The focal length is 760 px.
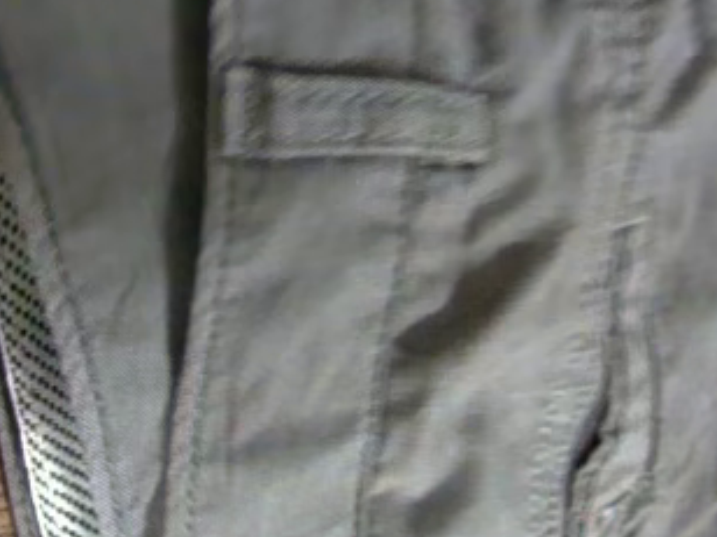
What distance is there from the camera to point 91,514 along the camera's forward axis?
11.7 cm

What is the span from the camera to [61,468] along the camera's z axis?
114 millimetres

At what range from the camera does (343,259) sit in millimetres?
134

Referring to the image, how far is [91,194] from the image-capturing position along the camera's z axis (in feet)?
0.370

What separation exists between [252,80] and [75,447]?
0.063 meters

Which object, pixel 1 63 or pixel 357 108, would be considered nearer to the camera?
pixel 1 63

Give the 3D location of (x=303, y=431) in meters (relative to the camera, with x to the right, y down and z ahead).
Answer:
(-0.010, 0.029, 0.133)

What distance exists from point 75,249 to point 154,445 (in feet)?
0.110

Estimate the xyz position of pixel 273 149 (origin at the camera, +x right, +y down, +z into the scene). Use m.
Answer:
(-0.014, -0.019, 0.124)

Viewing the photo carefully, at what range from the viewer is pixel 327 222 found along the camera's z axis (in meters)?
0.131

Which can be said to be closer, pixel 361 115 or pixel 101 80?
pixel 101 80

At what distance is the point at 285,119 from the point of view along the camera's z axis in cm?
12.5

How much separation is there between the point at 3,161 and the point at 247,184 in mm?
36

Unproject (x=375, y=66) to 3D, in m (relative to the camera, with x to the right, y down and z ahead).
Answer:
(0.003, -0.035, 0.135)

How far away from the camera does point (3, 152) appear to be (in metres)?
0.103

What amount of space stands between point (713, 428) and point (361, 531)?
132 millimetres

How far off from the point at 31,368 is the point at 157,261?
2.4 centimetres

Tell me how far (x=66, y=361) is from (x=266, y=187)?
0.136 feet

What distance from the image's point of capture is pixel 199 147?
4.75 inches

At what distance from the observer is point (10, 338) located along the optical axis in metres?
0.107
